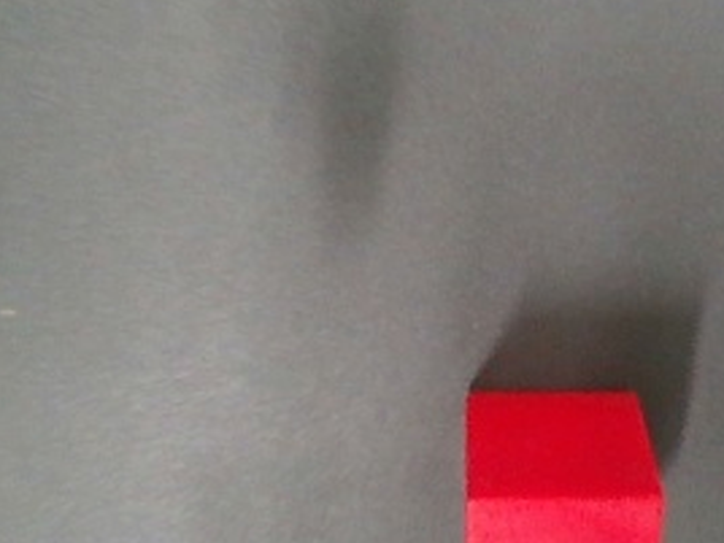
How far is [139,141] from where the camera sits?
199mm

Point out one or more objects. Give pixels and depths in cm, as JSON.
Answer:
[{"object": "cube", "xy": [563, 520], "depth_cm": 17.6}]

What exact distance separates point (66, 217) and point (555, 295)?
9.4 cm

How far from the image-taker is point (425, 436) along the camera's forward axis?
21.7 centimetres

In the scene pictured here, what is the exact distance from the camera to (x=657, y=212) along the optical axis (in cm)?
19.6

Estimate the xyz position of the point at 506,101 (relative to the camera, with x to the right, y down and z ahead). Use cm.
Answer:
(2.7, -3.1, 19.0)

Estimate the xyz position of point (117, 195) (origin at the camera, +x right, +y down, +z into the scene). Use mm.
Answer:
(-45, -14, 203)

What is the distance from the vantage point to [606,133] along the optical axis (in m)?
0.191

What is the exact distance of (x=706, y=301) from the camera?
0.201 meters

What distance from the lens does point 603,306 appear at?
20.4cm

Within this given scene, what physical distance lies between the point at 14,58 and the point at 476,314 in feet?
0.315

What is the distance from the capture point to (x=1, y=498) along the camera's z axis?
23.0 centimetres

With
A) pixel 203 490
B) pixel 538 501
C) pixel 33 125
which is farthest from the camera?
pixel 203 490

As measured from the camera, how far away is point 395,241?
0.202 metres

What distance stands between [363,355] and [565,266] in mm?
44

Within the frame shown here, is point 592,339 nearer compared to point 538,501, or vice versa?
point 538,501

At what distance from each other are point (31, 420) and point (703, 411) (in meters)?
0.137

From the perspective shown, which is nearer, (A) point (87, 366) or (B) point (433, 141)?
(B) point (433, 141)
